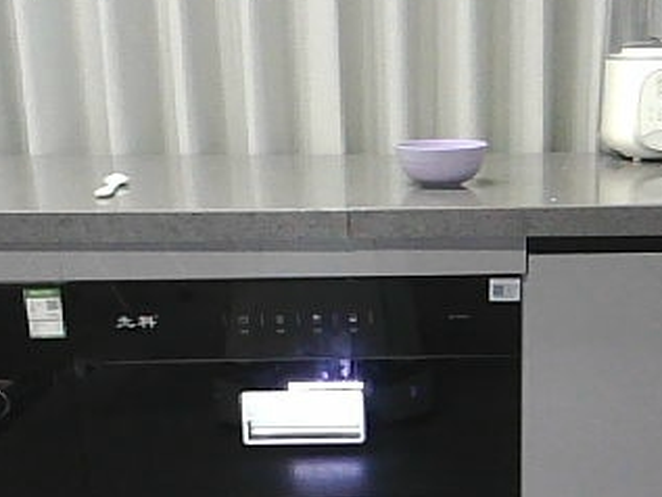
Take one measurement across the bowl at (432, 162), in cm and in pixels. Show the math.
Actual span ≈ 11.2 cm
Edges: (399, 162), (481, 162)
Apparent span = 481 - 399 = 82 px
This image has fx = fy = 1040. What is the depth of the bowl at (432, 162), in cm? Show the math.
Depth = focal length * actual span / apparent span = 1040 * 11.2 / 82 = 142.0 cm
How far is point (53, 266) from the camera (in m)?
1.299
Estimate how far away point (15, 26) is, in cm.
181.1
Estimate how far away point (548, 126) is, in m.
1.893
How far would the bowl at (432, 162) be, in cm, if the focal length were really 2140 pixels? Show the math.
Depth = focal length * actual span / apparent span = 2140 * 11.2 / 82 = 292.3 cm
